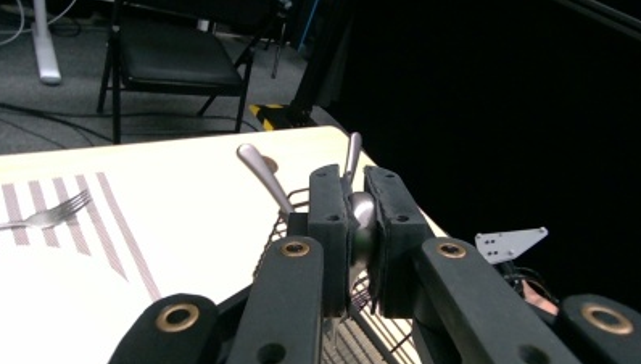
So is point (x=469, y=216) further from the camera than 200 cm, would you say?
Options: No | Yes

No

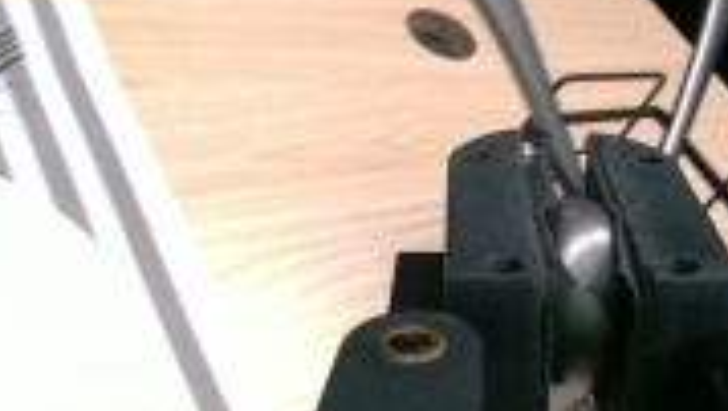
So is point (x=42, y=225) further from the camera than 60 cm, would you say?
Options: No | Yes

No

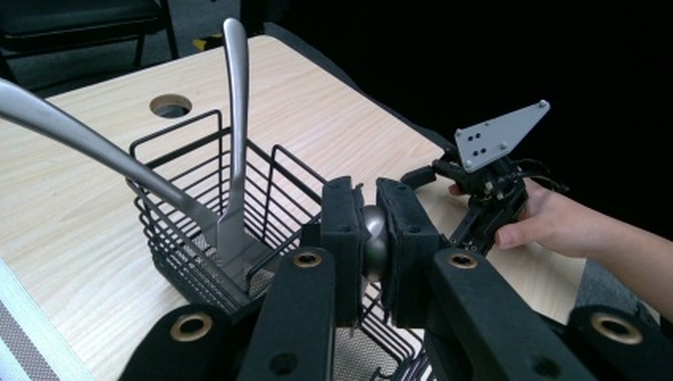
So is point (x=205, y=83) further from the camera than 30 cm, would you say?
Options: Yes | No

Yes

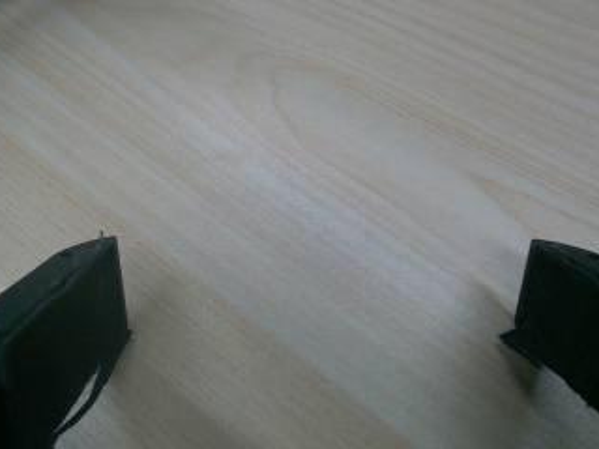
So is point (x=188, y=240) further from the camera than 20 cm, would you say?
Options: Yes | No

No

